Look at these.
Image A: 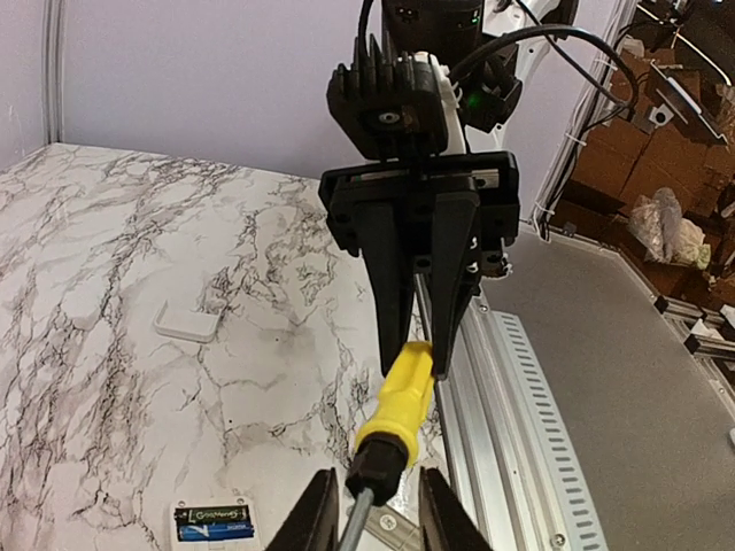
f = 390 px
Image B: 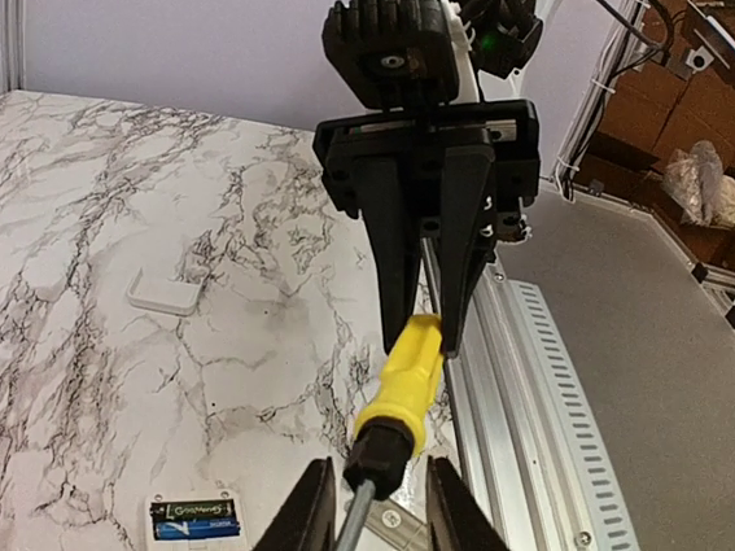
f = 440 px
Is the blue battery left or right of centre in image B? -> left
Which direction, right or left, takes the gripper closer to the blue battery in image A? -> left
